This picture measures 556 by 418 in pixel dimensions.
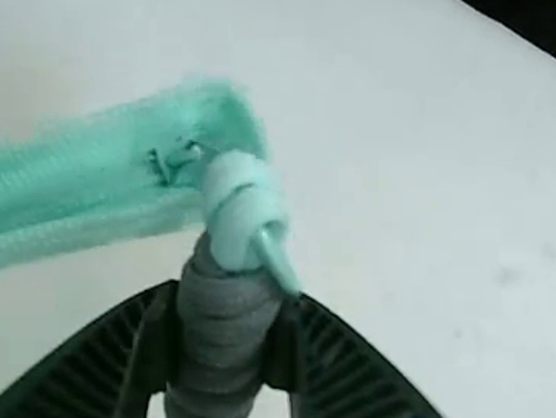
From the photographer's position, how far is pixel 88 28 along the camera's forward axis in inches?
15.23

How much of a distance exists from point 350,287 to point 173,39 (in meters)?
0.172

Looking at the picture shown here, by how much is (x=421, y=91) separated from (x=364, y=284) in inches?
4.94

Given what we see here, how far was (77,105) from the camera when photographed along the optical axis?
1.213 feet

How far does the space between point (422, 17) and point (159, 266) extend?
0.748ft

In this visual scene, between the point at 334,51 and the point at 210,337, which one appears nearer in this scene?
the point at 210,337

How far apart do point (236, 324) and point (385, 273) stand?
0.256m

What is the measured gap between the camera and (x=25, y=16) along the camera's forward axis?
1.249ft

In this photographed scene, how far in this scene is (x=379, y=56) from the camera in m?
0.423

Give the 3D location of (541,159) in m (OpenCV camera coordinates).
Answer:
(0.153, -0.029, 0.422)

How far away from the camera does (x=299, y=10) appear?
42.2cm

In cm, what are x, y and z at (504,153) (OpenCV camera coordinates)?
(13.1, -3.3, 41.8)

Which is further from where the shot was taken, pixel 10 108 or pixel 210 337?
pixel 10 108

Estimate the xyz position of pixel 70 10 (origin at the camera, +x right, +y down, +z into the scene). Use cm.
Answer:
(-11.9, -11.4, 38.8)

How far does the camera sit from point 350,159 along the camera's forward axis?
0.394m

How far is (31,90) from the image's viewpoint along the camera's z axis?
36.6 centimetres

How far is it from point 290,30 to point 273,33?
0.011 meters

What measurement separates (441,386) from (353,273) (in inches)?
2.74

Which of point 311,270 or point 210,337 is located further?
point 311,270

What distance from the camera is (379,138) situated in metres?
0.404

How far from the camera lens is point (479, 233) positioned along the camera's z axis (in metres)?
0.397
